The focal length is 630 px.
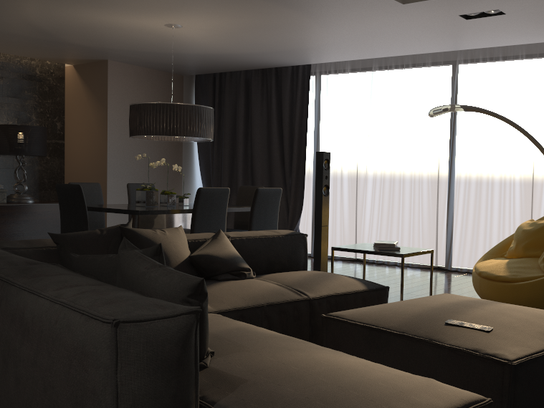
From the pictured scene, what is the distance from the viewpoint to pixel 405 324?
9.23 ft

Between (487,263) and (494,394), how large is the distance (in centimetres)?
290

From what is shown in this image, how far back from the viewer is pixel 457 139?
729 cm

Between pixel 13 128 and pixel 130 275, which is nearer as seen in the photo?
pixel 130 275

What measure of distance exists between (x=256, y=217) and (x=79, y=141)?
3.77 meters

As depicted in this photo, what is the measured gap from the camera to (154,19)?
5.96 meters

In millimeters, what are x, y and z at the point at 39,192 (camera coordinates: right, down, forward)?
(-3061, -154, 8536)

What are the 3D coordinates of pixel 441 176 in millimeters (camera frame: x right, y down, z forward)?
(2025, -329, 7405)

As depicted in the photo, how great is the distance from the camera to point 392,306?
3.16 m

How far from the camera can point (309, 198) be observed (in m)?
8.46

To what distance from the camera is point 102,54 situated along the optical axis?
7.80 metres

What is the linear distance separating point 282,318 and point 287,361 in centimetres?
124

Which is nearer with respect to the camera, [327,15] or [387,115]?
[327,15]

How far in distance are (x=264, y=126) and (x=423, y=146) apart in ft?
7.58

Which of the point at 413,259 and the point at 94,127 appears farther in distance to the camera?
the point at 94,127

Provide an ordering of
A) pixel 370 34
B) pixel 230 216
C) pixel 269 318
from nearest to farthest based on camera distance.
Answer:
pixel 269 318, pixel 370 34, pixel 230 216

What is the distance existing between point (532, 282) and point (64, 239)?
304 cm

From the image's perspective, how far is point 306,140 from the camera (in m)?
8.35

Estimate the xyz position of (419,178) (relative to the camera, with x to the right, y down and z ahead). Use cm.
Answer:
(180, -31, 760)

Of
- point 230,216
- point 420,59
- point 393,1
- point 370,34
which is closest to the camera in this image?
point 393,1

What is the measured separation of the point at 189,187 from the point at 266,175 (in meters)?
1.31

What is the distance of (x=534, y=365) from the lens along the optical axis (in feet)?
7.90

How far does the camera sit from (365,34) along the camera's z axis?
622 centimetres
